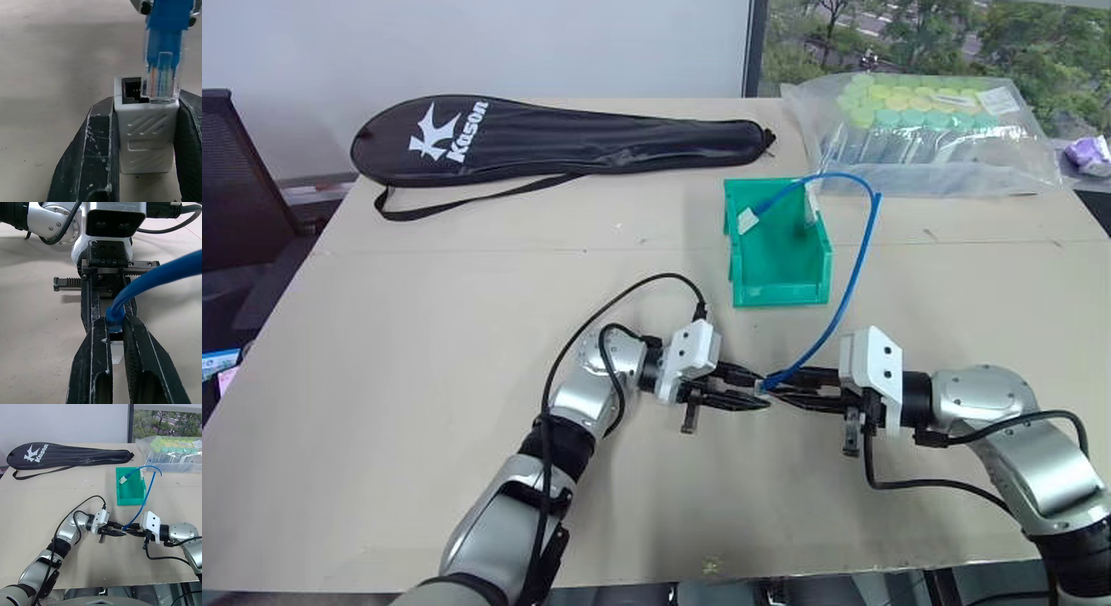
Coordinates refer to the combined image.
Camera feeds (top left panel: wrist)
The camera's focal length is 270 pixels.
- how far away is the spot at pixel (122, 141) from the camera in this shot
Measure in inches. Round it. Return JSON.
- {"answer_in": 4}
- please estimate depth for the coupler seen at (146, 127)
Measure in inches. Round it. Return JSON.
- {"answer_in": 3}
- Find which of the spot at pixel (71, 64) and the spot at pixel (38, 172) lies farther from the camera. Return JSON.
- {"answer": "spot at pixel (71, 64)"}
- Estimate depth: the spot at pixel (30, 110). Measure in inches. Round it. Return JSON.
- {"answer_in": 5}
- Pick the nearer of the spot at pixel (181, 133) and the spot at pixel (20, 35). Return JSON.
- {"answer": "spot at pixel (181, 133)"}
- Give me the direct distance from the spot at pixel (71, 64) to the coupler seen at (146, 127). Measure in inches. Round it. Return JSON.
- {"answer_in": 3}
